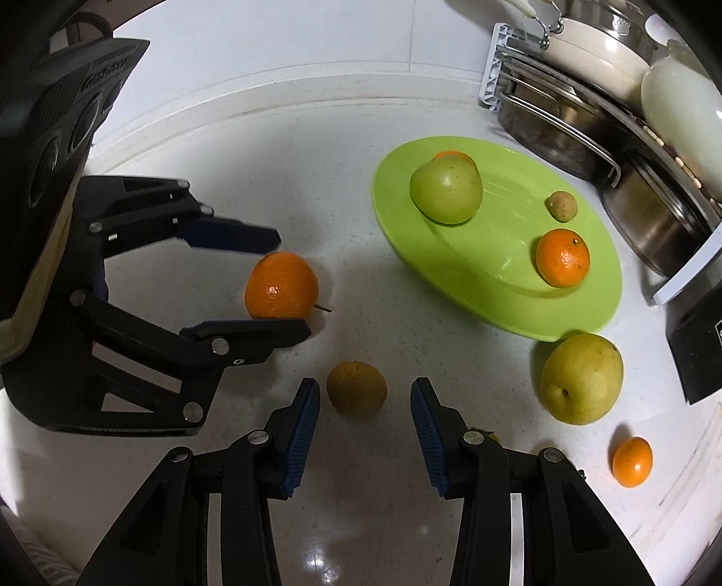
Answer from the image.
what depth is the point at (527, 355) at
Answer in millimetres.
147 mm
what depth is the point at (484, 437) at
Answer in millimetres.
74 mm
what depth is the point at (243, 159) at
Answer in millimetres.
242 mm
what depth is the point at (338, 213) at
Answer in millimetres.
198 mm
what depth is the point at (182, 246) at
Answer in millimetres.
183 mm
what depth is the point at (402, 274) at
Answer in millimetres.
172 mm
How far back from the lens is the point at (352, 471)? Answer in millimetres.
117 mm
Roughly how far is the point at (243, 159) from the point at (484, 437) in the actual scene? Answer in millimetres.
309 mm
